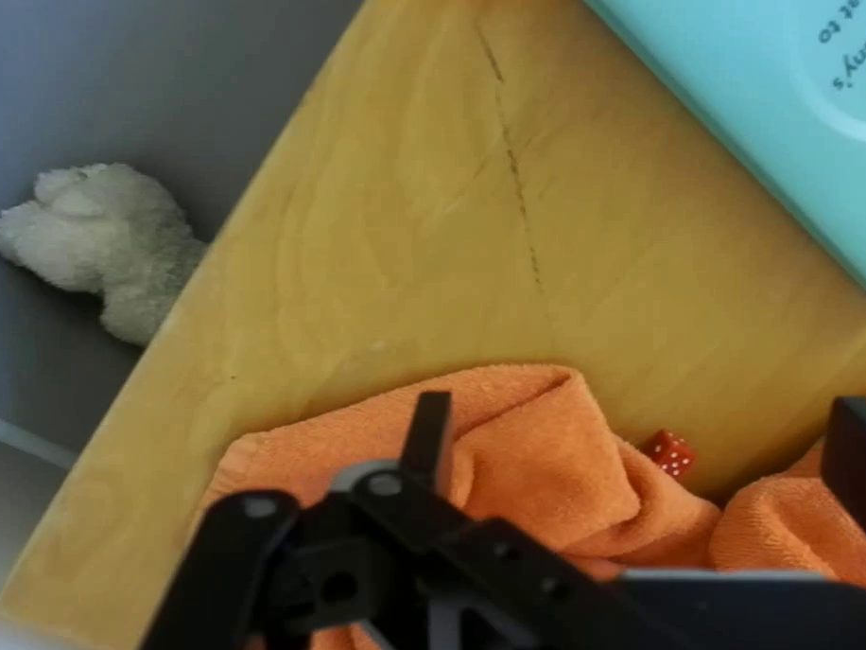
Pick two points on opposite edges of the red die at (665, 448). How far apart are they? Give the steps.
Real size ≈ 2.2 cm
Endpoints: (653, 437), (688, 468)
Size in the image = √((688 - 653)² + (468 - 437)²) = 47 px
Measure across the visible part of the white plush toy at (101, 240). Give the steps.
Real size ≈ 8.7 cm
Endpoints: (66, 290), (147, 176)
Size in the image = √((147 - 66)² + (290 - 176)²) = 140 px
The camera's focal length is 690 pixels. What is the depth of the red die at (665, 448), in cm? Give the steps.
Distance from the camera = focal length · real size / size in the image = 690 · 2.2 / 47 = 32.3 cm
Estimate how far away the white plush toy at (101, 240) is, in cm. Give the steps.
Distance from the camera = focal length · real size / size in the image = 690 · 8.7 / 140 = 42.9 cm
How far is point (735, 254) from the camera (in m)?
0.30
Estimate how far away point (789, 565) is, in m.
0.29
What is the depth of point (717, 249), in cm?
29.7
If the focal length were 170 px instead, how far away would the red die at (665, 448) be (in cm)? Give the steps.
Distance from the camera = focal length · real size / size in the image = 170 · 2.2 / 47 = 8.0 cm
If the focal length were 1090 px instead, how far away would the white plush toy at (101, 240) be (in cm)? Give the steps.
Distance from the camera = focal length · real size / size in the image = 1090 · 8.7 / 140 = 67.7 cm
